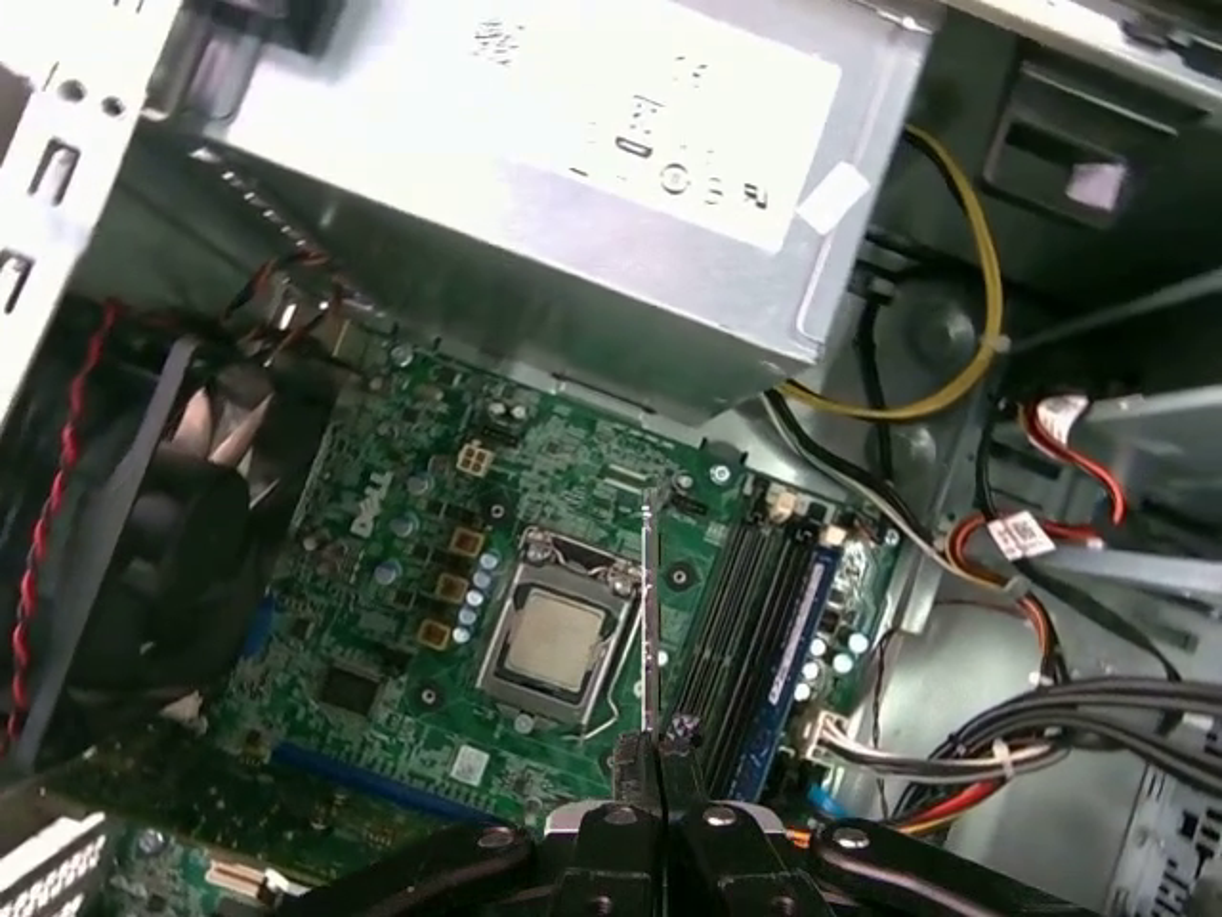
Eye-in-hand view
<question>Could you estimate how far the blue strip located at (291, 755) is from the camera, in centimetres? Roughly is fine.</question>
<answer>28</answer>
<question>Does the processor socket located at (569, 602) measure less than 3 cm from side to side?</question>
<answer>no</answer>
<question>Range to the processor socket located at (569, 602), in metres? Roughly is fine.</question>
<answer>0.29</answer>
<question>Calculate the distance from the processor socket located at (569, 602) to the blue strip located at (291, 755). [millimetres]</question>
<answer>117</answer>
